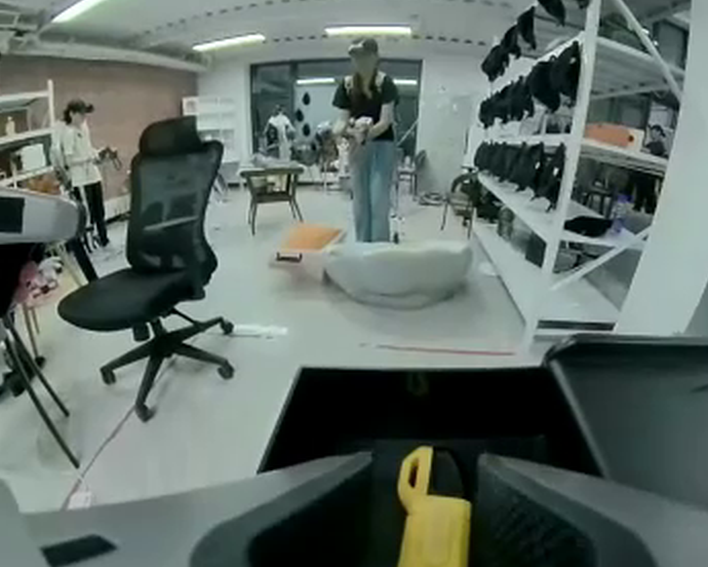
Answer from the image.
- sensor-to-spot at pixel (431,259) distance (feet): 6
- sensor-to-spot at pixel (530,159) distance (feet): 4
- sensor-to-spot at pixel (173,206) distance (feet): 5
